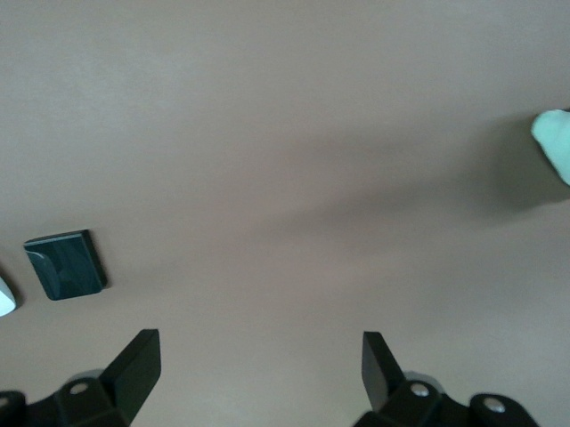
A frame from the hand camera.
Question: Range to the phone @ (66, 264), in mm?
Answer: 427

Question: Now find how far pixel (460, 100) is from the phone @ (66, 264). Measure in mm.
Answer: 524

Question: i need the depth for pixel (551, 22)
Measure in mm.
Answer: 389

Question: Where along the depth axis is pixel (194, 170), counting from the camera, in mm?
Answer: 415

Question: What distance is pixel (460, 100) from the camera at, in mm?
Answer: 410

